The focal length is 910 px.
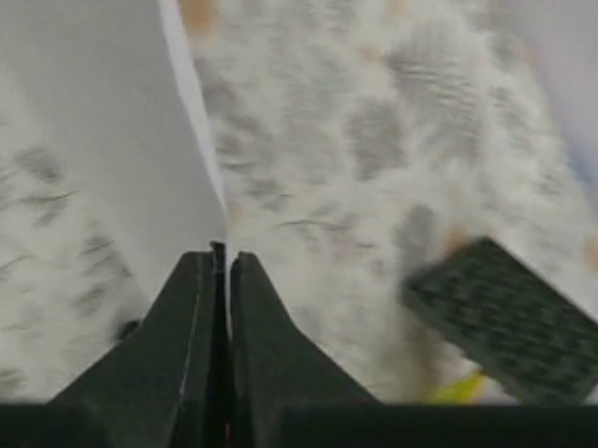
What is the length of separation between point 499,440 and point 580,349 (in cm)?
62.5

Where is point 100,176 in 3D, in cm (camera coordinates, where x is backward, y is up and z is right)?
(-38.5, 2.1, -8.5)

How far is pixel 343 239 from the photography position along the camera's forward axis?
0.545 m

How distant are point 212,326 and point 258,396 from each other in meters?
0.024

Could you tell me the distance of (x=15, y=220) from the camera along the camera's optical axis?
353 mm

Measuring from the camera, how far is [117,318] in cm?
40.5

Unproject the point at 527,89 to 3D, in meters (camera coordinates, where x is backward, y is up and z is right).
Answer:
(-0.740, 0.110, 0.183)

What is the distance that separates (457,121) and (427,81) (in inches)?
2.07

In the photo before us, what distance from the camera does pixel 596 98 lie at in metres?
0.756

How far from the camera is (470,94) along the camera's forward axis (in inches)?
25.92

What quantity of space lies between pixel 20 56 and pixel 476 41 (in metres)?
0.398

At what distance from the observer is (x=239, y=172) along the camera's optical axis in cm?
46.0

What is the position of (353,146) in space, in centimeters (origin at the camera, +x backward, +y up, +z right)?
(-54.3, 4.7, 3.2)

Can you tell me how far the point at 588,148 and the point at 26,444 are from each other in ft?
2.758

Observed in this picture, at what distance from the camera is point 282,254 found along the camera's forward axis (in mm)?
497

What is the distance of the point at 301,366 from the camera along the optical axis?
94mm

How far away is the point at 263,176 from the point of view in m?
0.476
